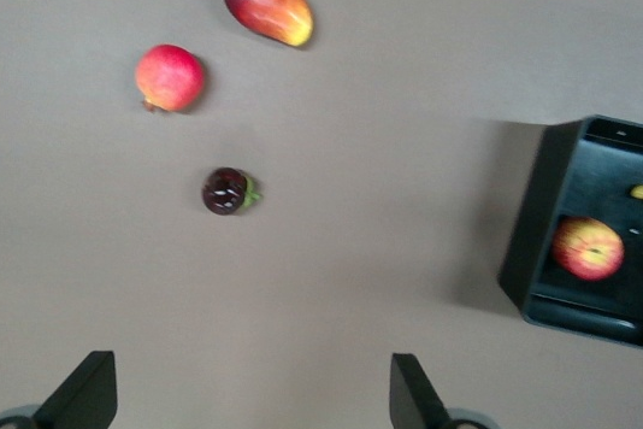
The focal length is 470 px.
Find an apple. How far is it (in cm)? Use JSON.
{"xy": [588, 247], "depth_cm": 54.5}
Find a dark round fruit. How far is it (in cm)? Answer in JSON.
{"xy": [226, 191], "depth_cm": 58.3}
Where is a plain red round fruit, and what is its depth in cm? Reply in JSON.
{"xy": [170, 77], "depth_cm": 54.9}
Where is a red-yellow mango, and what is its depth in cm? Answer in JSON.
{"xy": [269, 5], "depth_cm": 54.2}
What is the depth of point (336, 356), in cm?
65.7
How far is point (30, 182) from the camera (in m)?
0.650
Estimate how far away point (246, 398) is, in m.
0.677
